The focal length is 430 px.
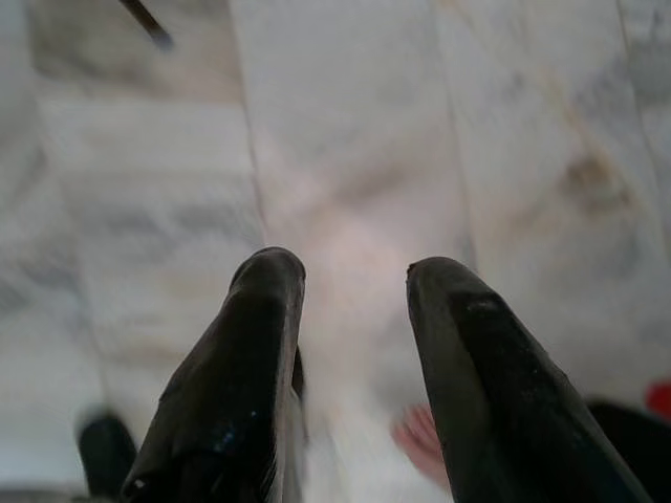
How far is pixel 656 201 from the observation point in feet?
2.266

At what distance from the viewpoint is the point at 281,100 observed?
65.9 centimetres

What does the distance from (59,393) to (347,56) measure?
680 mm

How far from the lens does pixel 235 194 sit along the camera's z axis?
2.139 ft

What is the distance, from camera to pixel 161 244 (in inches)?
25.47

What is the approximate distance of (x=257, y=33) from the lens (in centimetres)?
66.1

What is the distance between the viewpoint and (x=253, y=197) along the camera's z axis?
65.2 centimetres

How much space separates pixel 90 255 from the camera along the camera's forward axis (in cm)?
64.4

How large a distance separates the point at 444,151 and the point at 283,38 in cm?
30.9

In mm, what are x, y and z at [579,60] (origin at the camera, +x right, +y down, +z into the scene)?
(412, -310, 701)

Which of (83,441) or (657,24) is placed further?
(657,24)

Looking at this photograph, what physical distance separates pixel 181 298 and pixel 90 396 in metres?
0.200

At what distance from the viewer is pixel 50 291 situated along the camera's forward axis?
64.1cm

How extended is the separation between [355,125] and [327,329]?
32.2 centimetres

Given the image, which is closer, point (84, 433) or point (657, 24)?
point (84, 433)

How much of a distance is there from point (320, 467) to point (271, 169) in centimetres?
46.6

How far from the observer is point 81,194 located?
0.646m

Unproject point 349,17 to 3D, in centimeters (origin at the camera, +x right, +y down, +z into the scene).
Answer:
(2.7, -36.3, 66.9)

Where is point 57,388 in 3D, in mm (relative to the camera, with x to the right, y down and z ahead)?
(-414, 215, 635)

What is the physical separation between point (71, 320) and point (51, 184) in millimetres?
209
